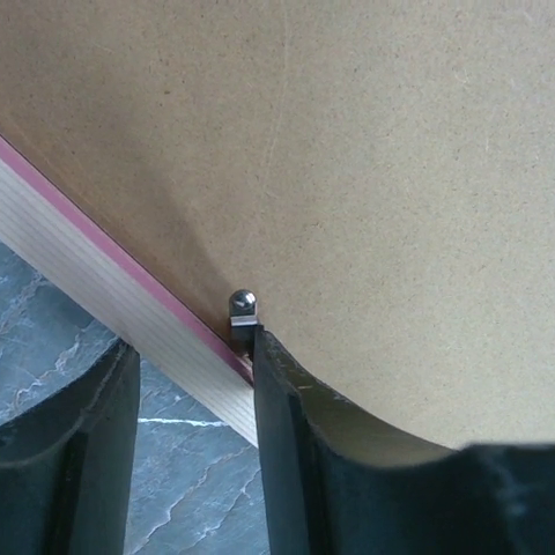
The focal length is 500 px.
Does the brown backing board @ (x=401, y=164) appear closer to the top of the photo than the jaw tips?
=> Yes.
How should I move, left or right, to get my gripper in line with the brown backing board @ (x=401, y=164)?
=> Right.
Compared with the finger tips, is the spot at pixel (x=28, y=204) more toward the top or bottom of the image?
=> Top.
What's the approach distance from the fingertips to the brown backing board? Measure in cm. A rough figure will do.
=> 2 cm.
